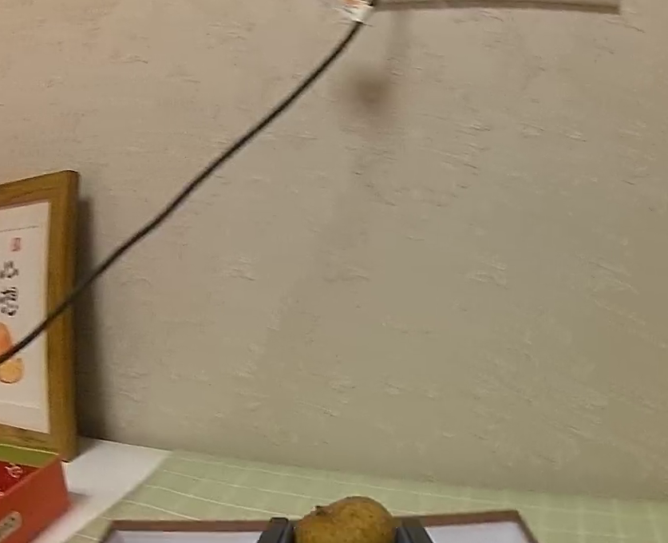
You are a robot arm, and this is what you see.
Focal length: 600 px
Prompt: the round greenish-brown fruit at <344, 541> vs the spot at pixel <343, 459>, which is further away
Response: Probably the spot at pixel <343, 459>.

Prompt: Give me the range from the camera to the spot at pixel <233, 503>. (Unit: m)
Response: 0.533 meters.

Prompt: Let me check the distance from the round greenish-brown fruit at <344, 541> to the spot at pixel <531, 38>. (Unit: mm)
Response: Straight line: 535 millimeters.

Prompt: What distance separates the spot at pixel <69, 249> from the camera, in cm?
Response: Looks like 65.9 centimeters.

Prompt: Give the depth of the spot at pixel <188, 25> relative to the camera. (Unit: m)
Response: Close to 0.638 meters.

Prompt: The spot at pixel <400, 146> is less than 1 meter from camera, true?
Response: yep

